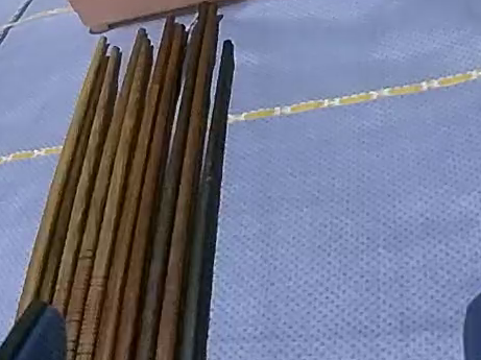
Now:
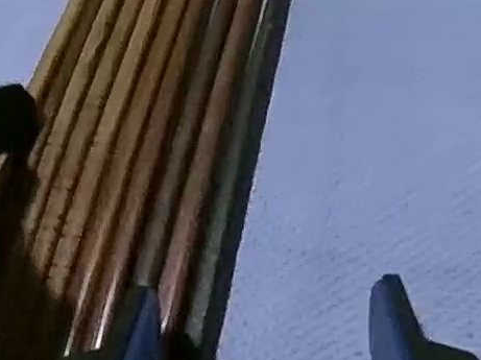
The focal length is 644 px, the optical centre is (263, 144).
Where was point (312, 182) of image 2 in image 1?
[254, 287]
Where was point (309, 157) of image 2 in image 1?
[250, 270]
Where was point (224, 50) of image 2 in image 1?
[179, 201]
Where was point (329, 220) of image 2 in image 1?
[269, 312]
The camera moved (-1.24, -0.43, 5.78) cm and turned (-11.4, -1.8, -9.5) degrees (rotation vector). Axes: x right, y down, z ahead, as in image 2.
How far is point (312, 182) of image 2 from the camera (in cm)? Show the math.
In image 1: (254, 287)
Lens distortion: small
Without the rotation = (254, 287) rotated by (11.4, 1.8, 9.5) degrees = (262, 155)
Parallax in x = 262 − 312 = -50 px
Pixels from centre = 262 − 263 = -1 px
Depth = (focal length × move right − pixels from centre × move ahead) / parallax = (644 × (-1.24) − (-1) × 5.78) / (-50) = (-798.56 − (-5.78)) / (-50) = -792.78 / (-50) = 15.9 cm
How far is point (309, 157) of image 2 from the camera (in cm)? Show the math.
In image 1: (250, 270)
Lens distortion: small
Without the rotation = (250, 270) rotated by (11.4, 1.8, 9.5) degrees = (261, 139)
Parallax in x = 261 − 309 = -48 px
Pixels from centre = 261 − 263 = -2 px
Depth = (focal length × move right − pixels from centre × move ahead) / parallax = (644 × (-1.24) − (-2) × 5.78) / (-48) = (-798.56 − (-11.56)) / (-48) = -787 / (-48) = 16.4 cm
